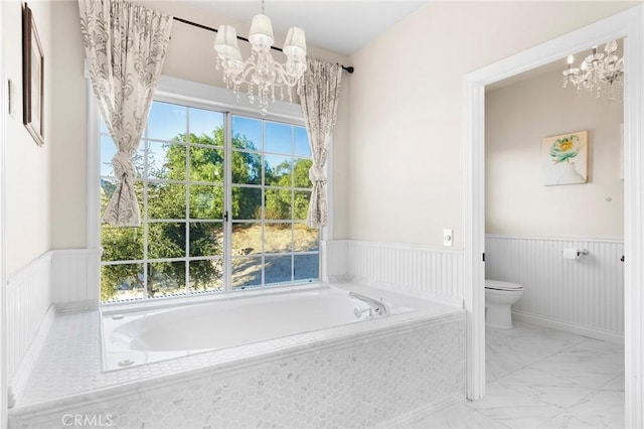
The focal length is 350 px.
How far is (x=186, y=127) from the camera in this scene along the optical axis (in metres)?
2.63

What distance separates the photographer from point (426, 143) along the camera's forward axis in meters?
2.49

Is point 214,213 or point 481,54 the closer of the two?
point 481,54

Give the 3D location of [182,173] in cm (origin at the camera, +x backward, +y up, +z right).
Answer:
(-260, 31, -105)

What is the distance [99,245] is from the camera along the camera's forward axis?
2.22 m

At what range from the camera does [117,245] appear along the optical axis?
2408 mm

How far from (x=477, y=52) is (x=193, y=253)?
2.42 meters

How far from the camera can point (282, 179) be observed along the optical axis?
3062mm

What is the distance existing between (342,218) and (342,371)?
172 centimetres

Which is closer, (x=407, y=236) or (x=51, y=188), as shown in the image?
(x=51, y=188)

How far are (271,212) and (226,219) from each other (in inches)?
15.9

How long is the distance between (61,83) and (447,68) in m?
2.46

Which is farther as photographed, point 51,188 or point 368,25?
point 368,25

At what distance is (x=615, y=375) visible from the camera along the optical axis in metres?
2.41

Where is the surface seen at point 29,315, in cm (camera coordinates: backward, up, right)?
(-150, -44, -126)

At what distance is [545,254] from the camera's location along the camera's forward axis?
3.53 meters

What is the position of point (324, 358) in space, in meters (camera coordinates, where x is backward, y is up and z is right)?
(-1.63, -0.68, 0.01)

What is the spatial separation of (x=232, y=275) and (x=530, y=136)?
3350mm

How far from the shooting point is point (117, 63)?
219cm

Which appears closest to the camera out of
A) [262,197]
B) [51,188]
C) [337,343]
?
[337,343]

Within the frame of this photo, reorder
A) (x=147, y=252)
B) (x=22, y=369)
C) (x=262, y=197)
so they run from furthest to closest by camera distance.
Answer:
(x=262, y=197) > (x=147, y=252) > (x=22, y=369)

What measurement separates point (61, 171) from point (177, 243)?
85 centimetres

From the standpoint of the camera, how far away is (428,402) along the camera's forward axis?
199 cm
